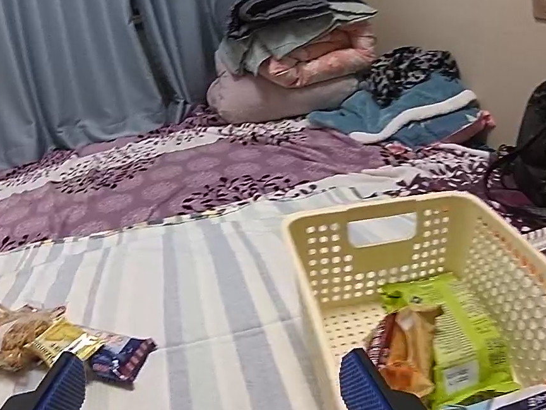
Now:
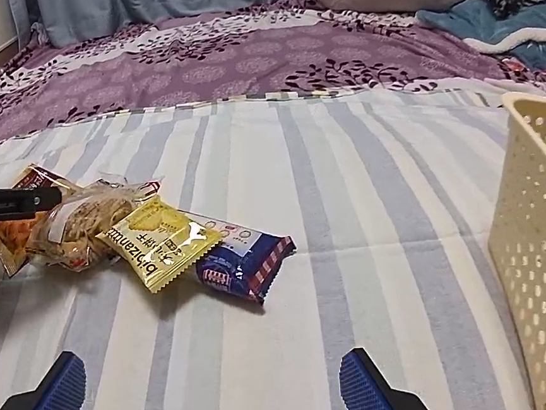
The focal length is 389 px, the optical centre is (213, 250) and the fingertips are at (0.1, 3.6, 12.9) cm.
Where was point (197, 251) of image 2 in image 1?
[87, 352]
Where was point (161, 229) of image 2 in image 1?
[65, 339]
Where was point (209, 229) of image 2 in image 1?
[97, 337]
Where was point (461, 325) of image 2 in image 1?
[270, 383]
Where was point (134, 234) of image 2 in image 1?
[47, 344]
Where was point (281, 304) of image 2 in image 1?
[145, 382]
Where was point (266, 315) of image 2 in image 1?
[135, 390]
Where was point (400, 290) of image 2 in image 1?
[227, 366]
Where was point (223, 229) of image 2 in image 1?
[106, 336]
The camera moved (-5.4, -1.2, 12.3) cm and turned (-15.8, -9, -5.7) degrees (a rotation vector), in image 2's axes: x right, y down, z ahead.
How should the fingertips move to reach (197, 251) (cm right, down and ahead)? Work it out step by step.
Same point in image 1: (87, 352)
Lens distortion: too large to triangulate
Depth by eye ≈ 23.4 cm
Right of the camera = (x - centre x) × depth / focal length = (197 - 213) × 23.4 / 389 = -1.0 cm
Down from the camera = (y - centre y) × depth / focal length = (251 - 250) × 23.4 / 389 = 0.1 cm
From the fingertips = (right, down, depth) - fingertips = (-1.0, 0.1, 23.4) - (0.1, 3.6, 12.9) = (-1.1, -3.5, 10.5) cm
Would the fingertips close on that exact spot? no
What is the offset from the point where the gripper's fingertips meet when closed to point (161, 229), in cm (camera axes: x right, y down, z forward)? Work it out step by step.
Same point in image 1: (65, 339)
Lens distortion: too large to triangulate
Depth by eye ≈ 24.6 cm
Right of the camera = (x - centre x) × depth / focal length = (161 - 213) × 24.6 / 389 = -3.3 cm
Down from the camera = (y - centre y) × depth / focal length = (229 - 250) × 24.6 / 389 = -1.3 cm
From the fingertips = (right, down, depth) - fingertips = (-3.3, -1.3, 24.6) - (0.1, 3.6, 12.9) = (-3.4, -4.9, 11.7) cm
Would the fingertips close on that exact spot? no
